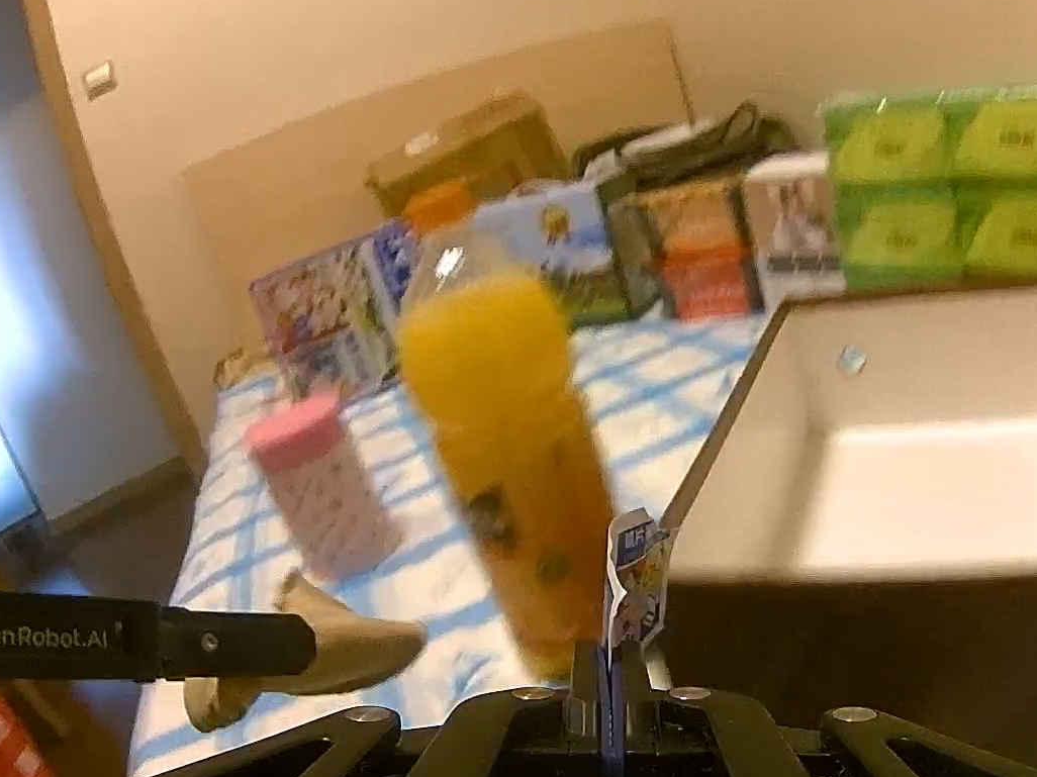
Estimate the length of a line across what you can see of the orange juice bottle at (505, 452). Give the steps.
True size ≈ 7.8 cm
Endpoints: (447, 477), (587, 417)
Size in pixels = √((587 - 447)² + (477 - 417)²) = 152 px
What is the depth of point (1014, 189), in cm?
54.8
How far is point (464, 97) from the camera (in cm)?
167.9
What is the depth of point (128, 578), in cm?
211.2
